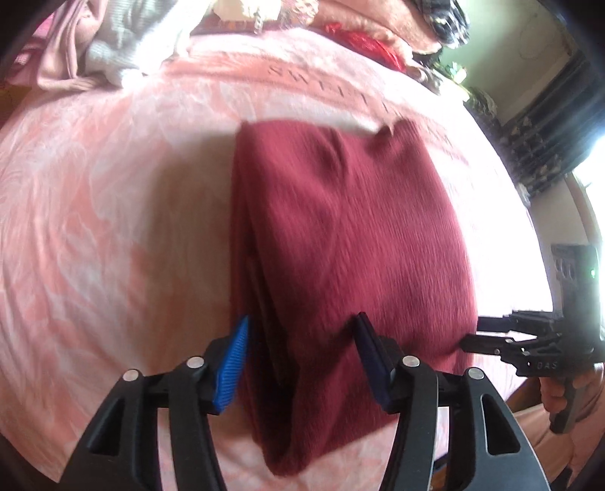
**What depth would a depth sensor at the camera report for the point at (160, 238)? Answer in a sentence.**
The photo places the point at (160, 238) at a depth of 15.8 centimeters.

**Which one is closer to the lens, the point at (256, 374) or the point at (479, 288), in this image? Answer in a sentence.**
Looking at the point at (256, 374) and the point at (479, 288), what sits nearer the lens is the point at (256, 374).

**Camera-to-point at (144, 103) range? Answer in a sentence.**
In camera coordinates, the point at (144, 103) has a depth of 20.1 centimeters.

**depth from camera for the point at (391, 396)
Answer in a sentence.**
The depth at the point at (391, 396) is 6.3 centimeters.

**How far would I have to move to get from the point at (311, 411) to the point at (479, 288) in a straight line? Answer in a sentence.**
The point at (479, 288) lies at a distance from the point at (311, 411) of about 29.2 centimeters.

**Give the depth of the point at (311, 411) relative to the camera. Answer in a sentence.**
Looking through the camera, the point at (311, 411) is about 10.8 centimeters away.

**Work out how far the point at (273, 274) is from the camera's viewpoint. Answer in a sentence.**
The distance between the lens and the point at (273, 274) is 12.7 centimeters.

